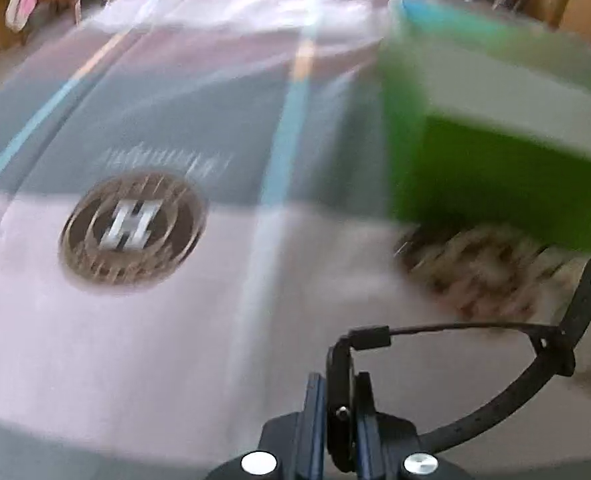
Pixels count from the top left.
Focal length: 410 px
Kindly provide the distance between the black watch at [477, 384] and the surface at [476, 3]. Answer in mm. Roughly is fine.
728 mm.
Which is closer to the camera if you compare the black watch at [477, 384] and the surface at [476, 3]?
The black watch at [477, 384].
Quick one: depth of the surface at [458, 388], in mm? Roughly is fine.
161 mm.
